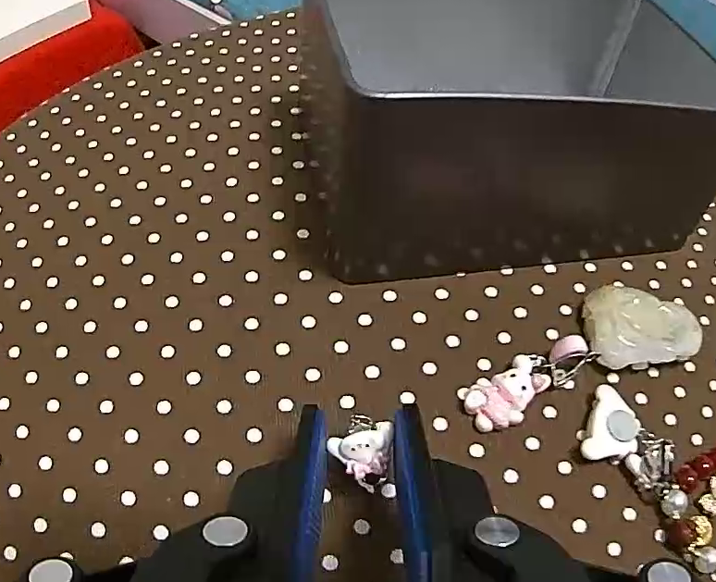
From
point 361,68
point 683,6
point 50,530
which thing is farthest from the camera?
point 683,6

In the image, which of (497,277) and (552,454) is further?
(497,277)

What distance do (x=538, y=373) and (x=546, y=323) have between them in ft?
0.067

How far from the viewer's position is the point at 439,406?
15.2 cm

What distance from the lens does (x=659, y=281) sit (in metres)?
0.189

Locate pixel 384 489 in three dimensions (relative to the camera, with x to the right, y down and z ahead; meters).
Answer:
(0.007, 0.050, 0.136)

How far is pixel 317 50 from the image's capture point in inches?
6.43

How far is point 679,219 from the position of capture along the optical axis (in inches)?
7.22

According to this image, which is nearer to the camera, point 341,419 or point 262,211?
point 341,419

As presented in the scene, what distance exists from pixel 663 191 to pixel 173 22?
1051 millimetres

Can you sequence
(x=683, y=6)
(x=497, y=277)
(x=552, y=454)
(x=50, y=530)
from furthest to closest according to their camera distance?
(x=683, y=6)
(x=497, y=277)
(x=552, y=454)
(x=50, y=530)

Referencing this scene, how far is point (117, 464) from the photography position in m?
0.132

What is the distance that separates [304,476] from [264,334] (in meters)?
0.075

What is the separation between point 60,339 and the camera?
0.497 ft

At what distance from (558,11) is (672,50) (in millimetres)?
51

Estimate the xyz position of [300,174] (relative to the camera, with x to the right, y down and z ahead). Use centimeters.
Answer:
(-2.1, -4.2, 20.2)

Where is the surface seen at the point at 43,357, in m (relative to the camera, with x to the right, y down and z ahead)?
(-0.092, 0.020, 0.147)

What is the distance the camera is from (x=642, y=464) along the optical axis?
0.460ft

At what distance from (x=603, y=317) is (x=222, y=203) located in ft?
0.432

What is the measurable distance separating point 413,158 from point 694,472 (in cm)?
12.0

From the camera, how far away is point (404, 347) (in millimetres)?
162

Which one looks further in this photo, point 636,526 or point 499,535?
point 636,526

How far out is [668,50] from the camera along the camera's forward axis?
189 mm
